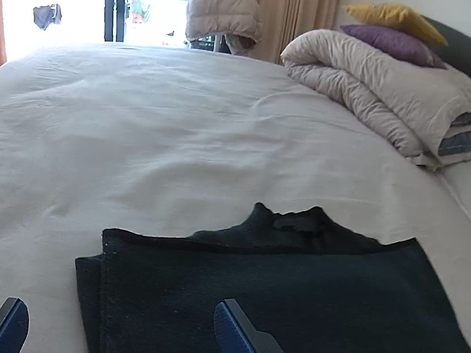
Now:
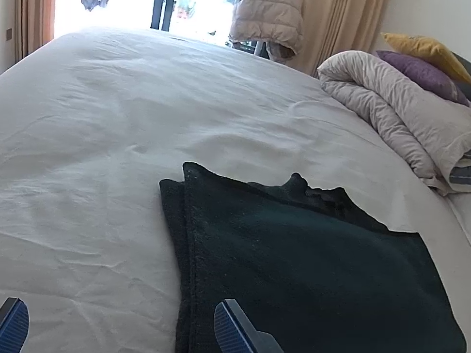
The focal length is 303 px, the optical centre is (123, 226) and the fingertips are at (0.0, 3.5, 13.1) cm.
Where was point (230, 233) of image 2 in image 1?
[161, 324]
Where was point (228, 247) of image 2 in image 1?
[156, 350]
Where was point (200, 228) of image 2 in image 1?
[116, 330]
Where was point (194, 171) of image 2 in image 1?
[113, 242]
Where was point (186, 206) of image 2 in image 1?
[101, 298]
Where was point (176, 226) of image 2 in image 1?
[90, 327]
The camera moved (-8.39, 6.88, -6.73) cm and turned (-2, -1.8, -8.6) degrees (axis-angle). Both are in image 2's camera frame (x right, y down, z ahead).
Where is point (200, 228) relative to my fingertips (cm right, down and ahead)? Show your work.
Same point in image 1: (116, 330)
Lens distortion: small
Corrected for the turn = (116, 330) rotated by (2, 1.8, 8.6) degrees = (111, 317)
Disparity in x = 111 - 200 = -89 px
Pixels from centre = 111 - 123 = -12 px
Depth = (focal length × move right - pixels from centre × move ahead) / disparity = (303 × (-8.39) - (-12) × (-6.73)) / (-89) = (-2542.17 - 80.76) / (-89) = -2622.93 / (-89) = 29.5 cm
Right of the camera = (x - centre x) × depth / focal length = (200 - 123) × 29.5 / 303 = 7.5 cm
Down from the camera = (y - centre y) × depth / focal length = (228 - 226) × 29.5 / 303 = 0.2 cm
From the fingertips = (right, down, depth) - fingertips = (7.5, 0.2, 29.5) - (0.0, 3.5, 13.1) = (7.5, -3.3, 16.4) cm
Between the fingers? no
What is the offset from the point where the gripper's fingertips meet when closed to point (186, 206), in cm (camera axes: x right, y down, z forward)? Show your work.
Same point in image 1: (101, 298)
Lens distortion: small
Corrected for the turn = (101, 298) rotated by (2, 1.8, 8.6) degrees = (101, 283)
Disparity in x = 101 - 186 = -85 px
Pixels from centre = 101 - 123 = -22 px
Depth = (focal length × move right - pixels from centre × move ahead) / disparity = (303 × (-8.39) - (-22) × (-6.73)) / (-85) = (-2542.17 - 148.06) / (-85) = -2690.23 / (-85) = 31.6 cm
Right of the camera = (x - centre x) × depth / focal length = (186 - 123) × 31.6 / 303 = 6.6 cm
Down from the camera = (y - centre y) × depth / focal length = (206 - 226) × 31.6 / 303 = -2.1 cm
From the fingertips = (right, down, depth) - fingertips = (6.6, -2.1, 31.6) - (0.0, 3.5, 13.1) = (6.6, -5.6, 18.5) cm
Between the fingers? no
